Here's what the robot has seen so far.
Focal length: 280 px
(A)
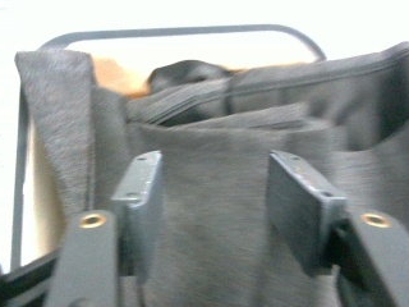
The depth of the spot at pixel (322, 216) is 2.8 in.
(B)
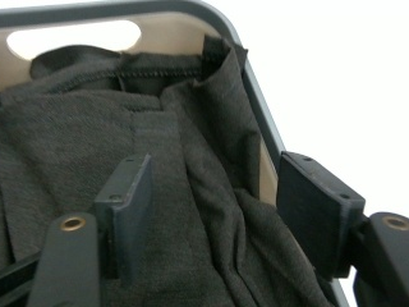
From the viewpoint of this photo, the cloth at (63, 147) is 6.0 in away.
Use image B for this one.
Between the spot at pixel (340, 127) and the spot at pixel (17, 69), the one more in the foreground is the spot at pixel (17, 69).
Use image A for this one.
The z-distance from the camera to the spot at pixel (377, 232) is 2.4 in.
